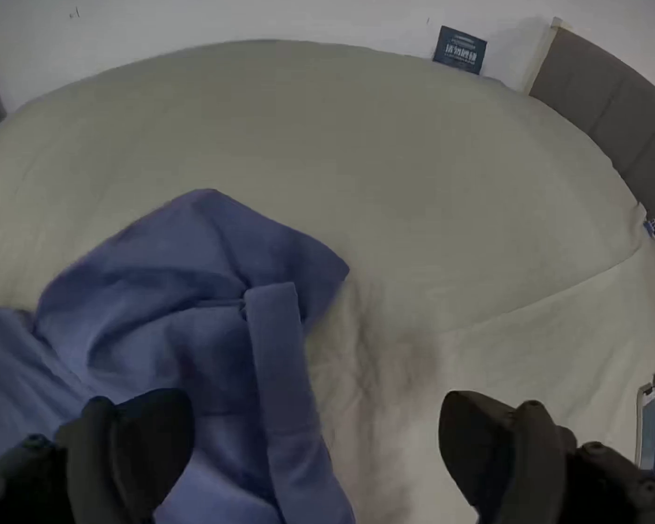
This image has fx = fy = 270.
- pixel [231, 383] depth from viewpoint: 163 mm
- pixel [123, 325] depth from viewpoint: 169 mm
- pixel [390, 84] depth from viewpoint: 379 mm
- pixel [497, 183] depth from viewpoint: 256 mm
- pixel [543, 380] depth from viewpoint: 148 mm
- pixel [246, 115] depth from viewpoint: 266 mm
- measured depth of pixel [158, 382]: 154 mm
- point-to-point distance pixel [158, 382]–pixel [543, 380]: 290 mm
